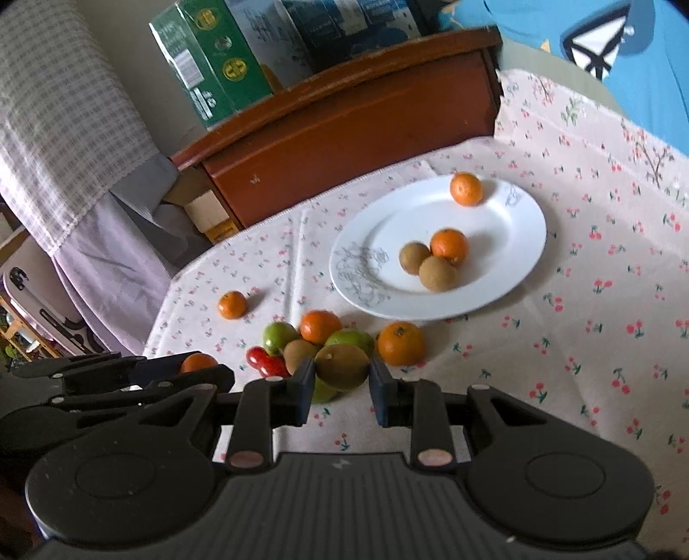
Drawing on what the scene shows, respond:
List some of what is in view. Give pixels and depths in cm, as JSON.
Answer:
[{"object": "white plate", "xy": [508, 276], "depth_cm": 21.4}, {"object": "red fruits", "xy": [267, 361], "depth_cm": 24.7}, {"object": "brown kiwi", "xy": [342, 367], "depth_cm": 13.7}]

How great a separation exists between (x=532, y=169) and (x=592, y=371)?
26.3 centimetres

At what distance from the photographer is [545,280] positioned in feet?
0.68

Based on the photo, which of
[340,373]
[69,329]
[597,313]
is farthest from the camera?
[69,329]

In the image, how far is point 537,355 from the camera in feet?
0.56

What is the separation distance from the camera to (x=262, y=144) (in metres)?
0.41

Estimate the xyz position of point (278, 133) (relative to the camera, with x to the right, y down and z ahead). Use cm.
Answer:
(-8.4, -21.4, 39.8)

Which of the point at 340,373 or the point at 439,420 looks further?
the point at 340,373

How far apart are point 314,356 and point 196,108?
372 millimetres

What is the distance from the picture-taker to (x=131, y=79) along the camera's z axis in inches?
23.22

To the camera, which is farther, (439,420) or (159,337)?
(159,337)

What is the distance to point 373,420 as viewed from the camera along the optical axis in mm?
194

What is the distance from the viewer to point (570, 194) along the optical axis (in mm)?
256

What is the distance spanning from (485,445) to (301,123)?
1.399ft

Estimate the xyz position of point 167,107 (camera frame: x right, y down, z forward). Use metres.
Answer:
(-0.471, -0.497, 0.681)

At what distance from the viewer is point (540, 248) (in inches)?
8.41

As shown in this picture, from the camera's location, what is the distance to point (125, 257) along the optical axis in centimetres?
56.0

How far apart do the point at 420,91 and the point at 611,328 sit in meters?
0.36
